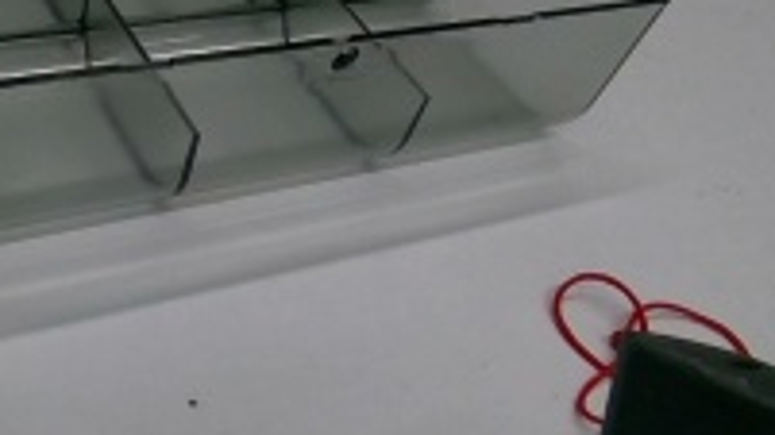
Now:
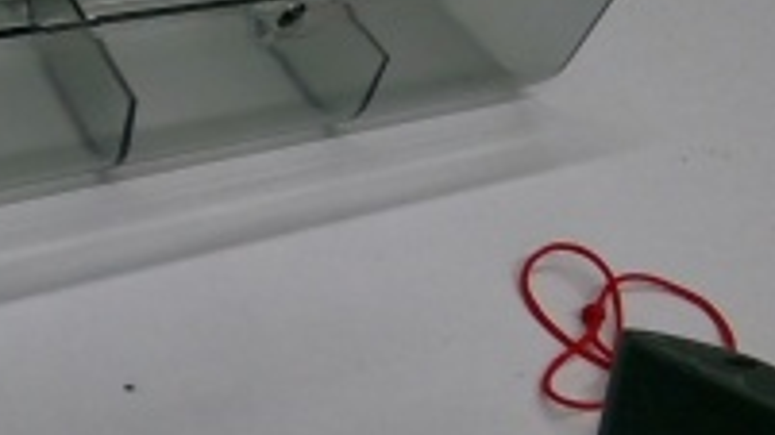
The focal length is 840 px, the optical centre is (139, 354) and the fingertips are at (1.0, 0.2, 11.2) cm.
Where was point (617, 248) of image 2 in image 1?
[643, 278]
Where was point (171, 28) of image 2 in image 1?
[229, 70]
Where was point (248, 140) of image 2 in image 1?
[294, 173]
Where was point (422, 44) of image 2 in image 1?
[455, 86]
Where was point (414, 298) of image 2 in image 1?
[453, 323]
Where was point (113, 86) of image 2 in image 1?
[177, 122]
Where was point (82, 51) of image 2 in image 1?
[146, 90]
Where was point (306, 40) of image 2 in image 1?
[352, 82]
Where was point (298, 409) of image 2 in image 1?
[349, 425]
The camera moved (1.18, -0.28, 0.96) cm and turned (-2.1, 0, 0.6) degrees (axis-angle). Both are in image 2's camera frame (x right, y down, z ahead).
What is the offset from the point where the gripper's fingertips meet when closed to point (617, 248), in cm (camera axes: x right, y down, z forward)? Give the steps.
Same point in image 1: (643, 278)
Lens distortion: small
Without the rotation = (643, 278) rotated by (2.1, 0, -0.6) degrees = (644, 242)
Disparity in x = 644 - 617 = 27 px
Pixels from centre = 644 - 139 = 505 px
Depth = (focal length × move right - pixels from centre × move ahead) / disparity = (840 × 1.18 - 505 × 0.96) / 27 = (991.2 - 484.8) / 27 = 506.4 / 27 = 18.8 cm
Right of the camera = (x - centre x) × depth / focal length = (617 - 139) × 18.8 / 840 = 10.7 cm
Down from the camera = (y - centre y) × depth / focal length = (248 - 354) × 18.8 / 840 = -2.4 cm
Offset = (right, down, depth) - fingertips = (10.7, -2.4, 18.8) - (1.0, 0.2, 11.2) = (9.7, -2.6, 7.6) cm
Would closing now pinch that exact spot? no
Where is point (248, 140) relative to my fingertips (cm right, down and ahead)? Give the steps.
Same point in image 1: (294, 173)
Lens distortion: small
Without the rotation = (294, 173) rotated by (2.1, 0, -0.6) degrees = (293, 139)
Disparity in x = 293 - 248 = 45 px
Pixels from centre = 293 - 139 = 154 px
Depth = (focal length × move right - pixels from centre × move ahead) / disparity = (840 × 1.18 - 154 × 0.96) / 45 = (991.2 - 147.84) / 45 = 843.36 / 45 = 18.7 cm
Right of the camera = (x - centre x) × depth / focal length = (248 - 139) × 18.7 / 840 = 2.4 cm
Down from the camera = (y - centre y) × depth / focal length = (140 - 354) × 18.7 / 840 = -4.8 cm
Offset = (right, down, depth) - fingertips = (2.4, -4.8, 18.7) - (1.0, 0.2, 11.2) = (1.4, -5.0, 7.5) cm
Would closing now pinch that exact spot? no
